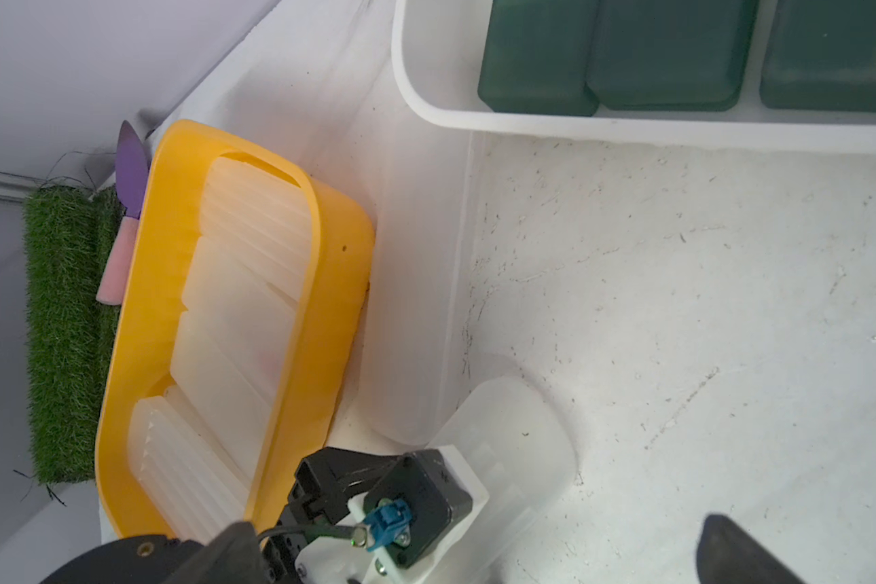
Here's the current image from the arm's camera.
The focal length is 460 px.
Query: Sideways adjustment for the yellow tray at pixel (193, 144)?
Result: 25.4 cm to the left
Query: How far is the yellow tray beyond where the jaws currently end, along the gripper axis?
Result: roughly 35.4 cm
